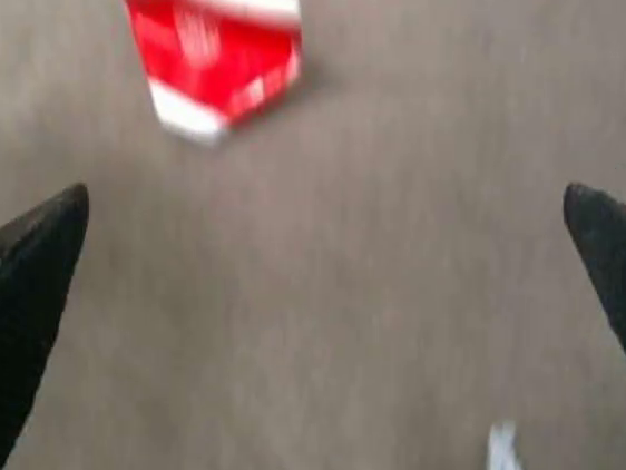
camera-to-pixel (309, 374) distance: 317 mm
which nearer pixel (392, 335) vs pixel (470, 70): Pixel (392, 335)
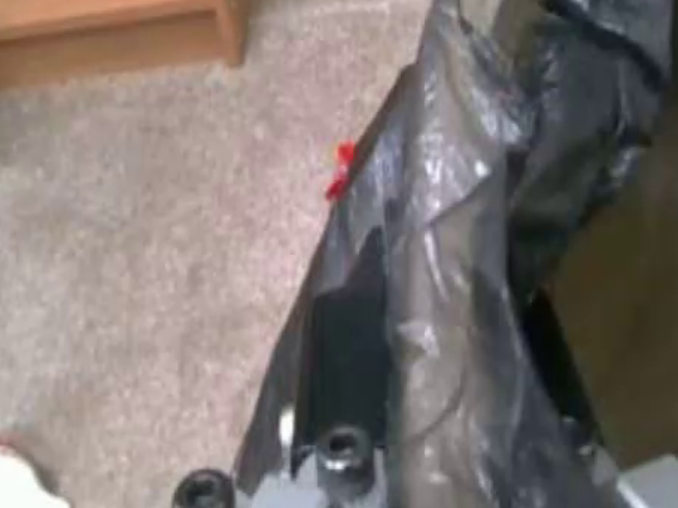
camera-to-pixel (187, 392) distance: 560 mm
which nearer pixel (49, 69) vs pixel (100, 228): Pixel (100, 228)
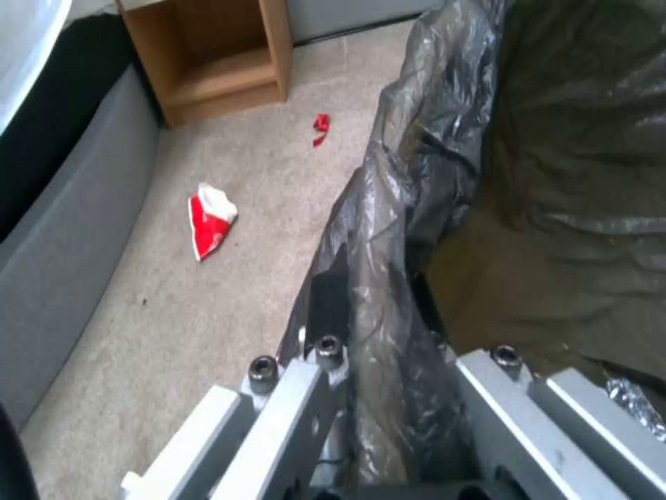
camera-to-pixel (32, 289) distance: 562 mm
which nearer pixel (260, 160) vs pixel (356, 78): Pixel (260, 160)
